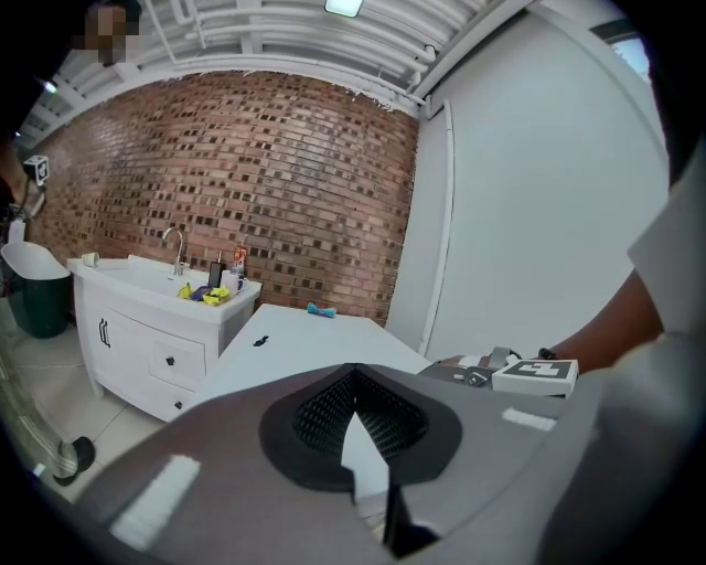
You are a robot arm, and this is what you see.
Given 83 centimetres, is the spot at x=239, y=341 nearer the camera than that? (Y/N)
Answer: Y
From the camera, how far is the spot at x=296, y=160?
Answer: Roughly 87.0 centimetres from the viewpoint.
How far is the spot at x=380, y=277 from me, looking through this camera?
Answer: Around 109.8 centimetres.
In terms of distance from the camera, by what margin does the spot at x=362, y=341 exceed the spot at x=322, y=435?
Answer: 53.5 centimetres, approximately.
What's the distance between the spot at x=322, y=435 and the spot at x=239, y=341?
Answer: ~43.3 centimetres
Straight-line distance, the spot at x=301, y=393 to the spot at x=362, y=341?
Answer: 56.5 centimetres or so.
